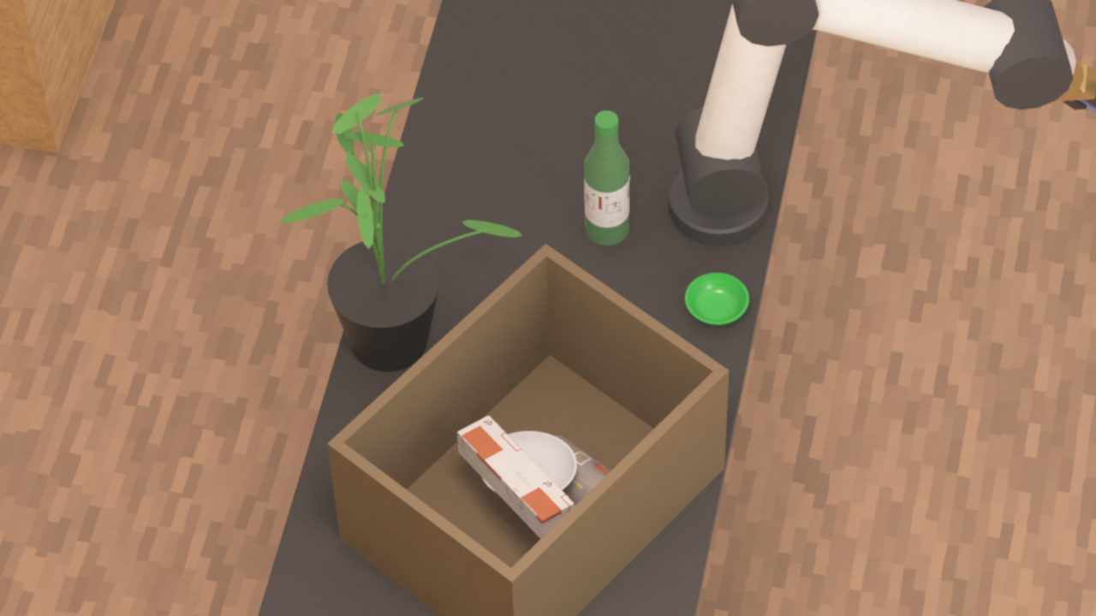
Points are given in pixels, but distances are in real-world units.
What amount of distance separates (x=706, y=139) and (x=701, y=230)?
152 millimetres

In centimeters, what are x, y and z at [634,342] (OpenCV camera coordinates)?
(10.9, 4.4, 409.2)

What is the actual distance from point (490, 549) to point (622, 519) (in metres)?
0.20

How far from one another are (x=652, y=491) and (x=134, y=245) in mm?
1501

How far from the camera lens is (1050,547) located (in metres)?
4.88

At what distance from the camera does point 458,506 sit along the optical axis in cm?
414.6

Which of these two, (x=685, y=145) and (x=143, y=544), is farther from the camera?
(x=143, y=544)

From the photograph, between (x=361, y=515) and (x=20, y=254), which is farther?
(x=20, y=254)

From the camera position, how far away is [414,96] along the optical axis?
455.0cm

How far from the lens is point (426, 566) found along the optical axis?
398.0 cm

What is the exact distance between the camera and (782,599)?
15.878 ft

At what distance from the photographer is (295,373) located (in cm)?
509.7

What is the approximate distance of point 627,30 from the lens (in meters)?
4.61

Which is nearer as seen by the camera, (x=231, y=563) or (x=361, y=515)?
(x=361, y=515)

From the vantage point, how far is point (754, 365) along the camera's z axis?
508.9 centimetres

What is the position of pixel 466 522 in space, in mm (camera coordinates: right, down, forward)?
(-104, 272, 4132)

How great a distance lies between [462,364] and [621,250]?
15.37 inches
